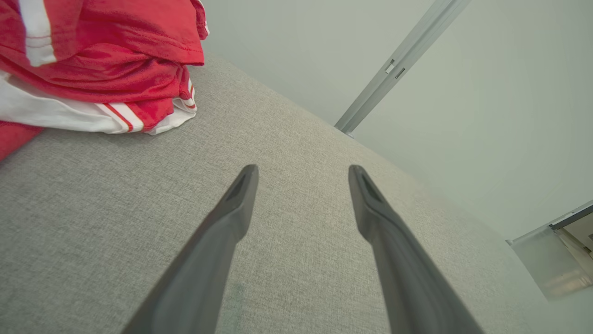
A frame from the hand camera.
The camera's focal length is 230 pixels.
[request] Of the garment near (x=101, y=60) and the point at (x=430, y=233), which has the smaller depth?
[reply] garment near (x=101, y=60)
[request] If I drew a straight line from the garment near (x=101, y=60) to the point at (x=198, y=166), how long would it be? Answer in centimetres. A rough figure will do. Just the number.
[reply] 10
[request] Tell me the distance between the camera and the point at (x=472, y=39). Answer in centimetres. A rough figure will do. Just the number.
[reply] 58
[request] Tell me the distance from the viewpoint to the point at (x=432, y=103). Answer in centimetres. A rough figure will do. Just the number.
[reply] 69
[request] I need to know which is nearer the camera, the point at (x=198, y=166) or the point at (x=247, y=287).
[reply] point at (x=247, y=287)
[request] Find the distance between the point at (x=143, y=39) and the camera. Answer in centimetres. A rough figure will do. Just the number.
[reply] 18
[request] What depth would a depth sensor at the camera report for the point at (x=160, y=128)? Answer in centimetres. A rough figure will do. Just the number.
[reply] 20
